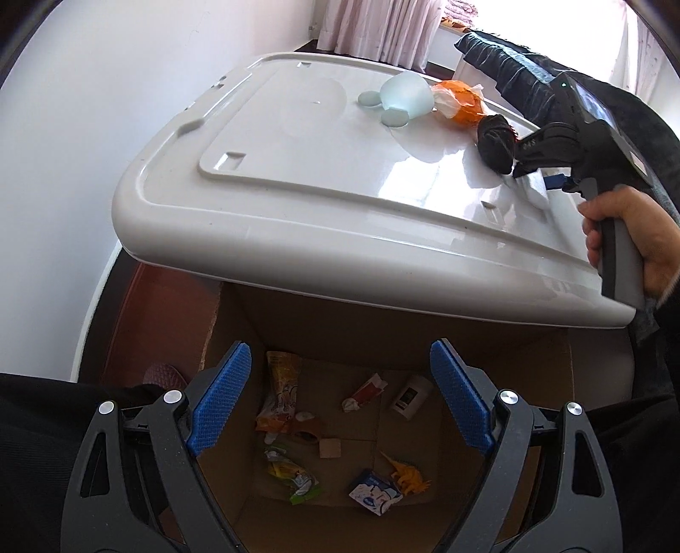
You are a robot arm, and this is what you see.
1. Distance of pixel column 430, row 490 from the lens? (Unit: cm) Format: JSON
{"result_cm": 33}
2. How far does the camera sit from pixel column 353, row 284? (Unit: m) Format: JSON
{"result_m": 0.15}
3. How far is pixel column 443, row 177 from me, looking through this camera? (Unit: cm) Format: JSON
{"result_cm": 21}
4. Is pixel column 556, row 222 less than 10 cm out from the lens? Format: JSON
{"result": false}
